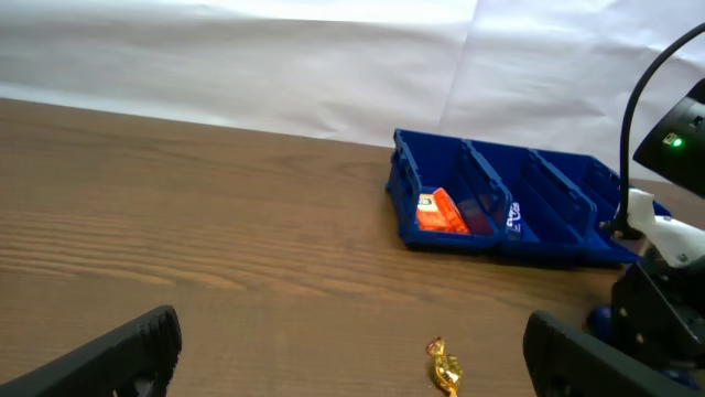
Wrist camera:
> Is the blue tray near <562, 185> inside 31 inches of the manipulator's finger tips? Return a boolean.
true
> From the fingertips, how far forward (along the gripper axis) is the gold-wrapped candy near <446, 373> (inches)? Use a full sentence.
Counting only the direction the gripper points, the gold-wrapped candy near <446, 373> is ahead of the jaw tips by 4.5 inches.
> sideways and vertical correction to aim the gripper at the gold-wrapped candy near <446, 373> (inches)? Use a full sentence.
Aiming the tool tip at the gold-wrapped candy near <446, 373> without moving forward requires 2.7 inches to the right and 6.3 inches down.
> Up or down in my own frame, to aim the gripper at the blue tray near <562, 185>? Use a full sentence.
For pointing at the blue tray near <562, 185>, the required vertical shift in the end effector's frame is down.
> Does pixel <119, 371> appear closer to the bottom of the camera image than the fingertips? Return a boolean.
True.
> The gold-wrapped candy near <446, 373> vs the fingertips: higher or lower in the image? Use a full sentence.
The gold-wrapped candy near <446, 373> is lower in the image.
